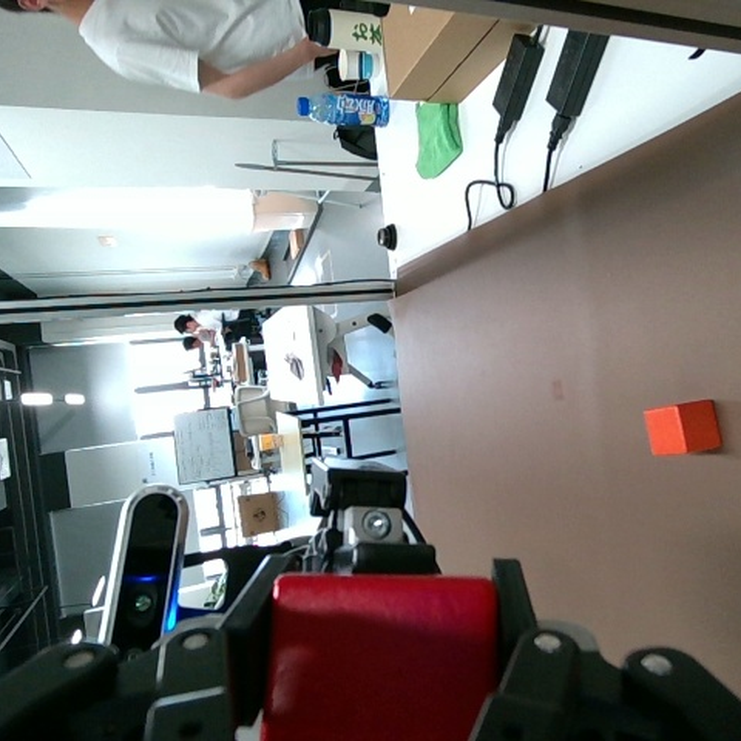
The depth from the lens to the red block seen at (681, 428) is 58 cm.
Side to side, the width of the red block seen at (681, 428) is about 7 cm.
